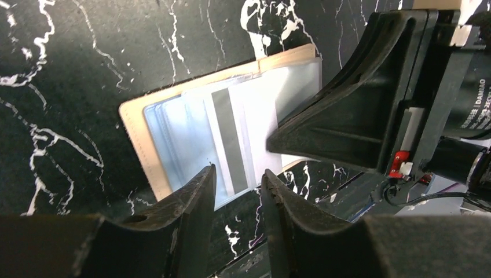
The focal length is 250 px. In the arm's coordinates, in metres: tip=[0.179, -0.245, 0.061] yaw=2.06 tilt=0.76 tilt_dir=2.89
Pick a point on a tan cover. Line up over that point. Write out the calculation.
Tan cover: pixel (302, 53)
Where the gripper would land: (210, 151)
Offset right in the image ~ 0.087 m
Offset up in the image ~ 0.065 m
Image right, in the arm's axes = (cos(yaw), sin(yaw)) = (cos(2.06), sin(2.06)) = (-0.470, 0.883)
Image up, in the arm's axes = (-sin(yaw), cos(yaw)) = (-0.883, -0.470)
Move = offset right * image right + offset up * image up = 0.087 * (-0.470, 0.883) + 0.065 * (-0.883, -0.470) = (-0.098, 0.046) m
Goal = tip + move = (0.179, -0.245) + (-0.098, 0.046) = (0.081, -0.199) m
Length of the move = sqrt((-0.098)**2 + 0.046**2) = 0.108 m
Lined up already (within 0.02 m)? 0.108 >= 0.02, so no
